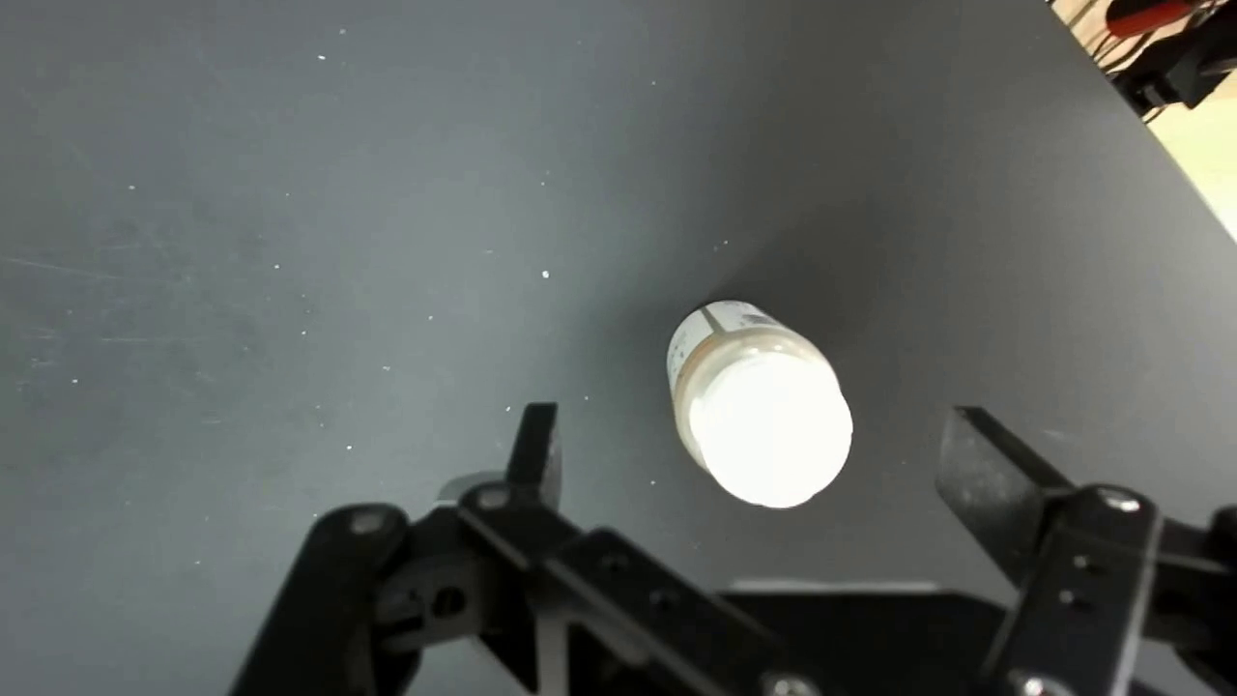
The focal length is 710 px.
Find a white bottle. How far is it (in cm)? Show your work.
Pixel: (762, 412)
Opposite edges: (696, 461), (812, 345)
Size in the image = √((812 - 696)² + (461 - 345)²) = 164 px
Real size ≈ 4.8 cm
Distance = focal length · real size / size in the image = 710 · 4.8 / 164 = 20.8 cm
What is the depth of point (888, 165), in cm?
28.4
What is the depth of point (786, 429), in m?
0.189
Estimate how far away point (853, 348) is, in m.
0.299
